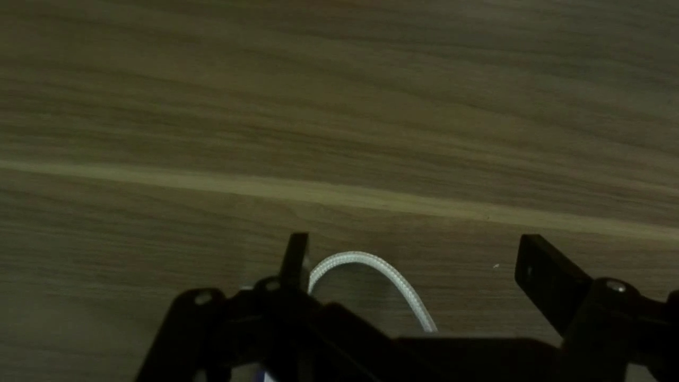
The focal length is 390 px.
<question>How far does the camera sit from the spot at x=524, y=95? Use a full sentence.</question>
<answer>The distance between the lens and the spot at x=524, y=95 is 204 millimetres.</answer>
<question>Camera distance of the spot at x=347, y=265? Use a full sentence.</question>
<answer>The z-distance from the camera to the spot at x=347, y=265 is 234 millimetres.</answer>
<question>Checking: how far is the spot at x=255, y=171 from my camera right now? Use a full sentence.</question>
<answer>The camera is separated from the spot at x=255, y=171 by 208 millimetres.</answer>
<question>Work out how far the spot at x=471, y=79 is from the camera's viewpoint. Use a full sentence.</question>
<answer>The distance between the lens and the spot at x=471, y=79 is 199 millimetres.</answer>
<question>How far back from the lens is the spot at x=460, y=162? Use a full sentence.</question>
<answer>The camera sees the spot at x=460, y=162 at a depth of 215 millimetres.</answer>
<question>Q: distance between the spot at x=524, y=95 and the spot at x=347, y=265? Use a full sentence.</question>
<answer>Taking depth into account, the spot at x=524, y=95 and the spot at x=347, y=265 are 136 millimetres apart.</answer>
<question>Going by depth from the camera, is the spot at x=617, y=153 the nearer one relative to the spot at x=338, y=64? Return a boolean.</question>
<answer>False</answer>
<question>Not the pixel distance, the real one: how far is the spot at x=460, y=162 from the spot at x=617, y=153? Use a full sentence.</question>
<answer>The spot at x=617, y=153 lies at a distance from the spot at x=460, y=162 of about 91 millimetres.</answer>
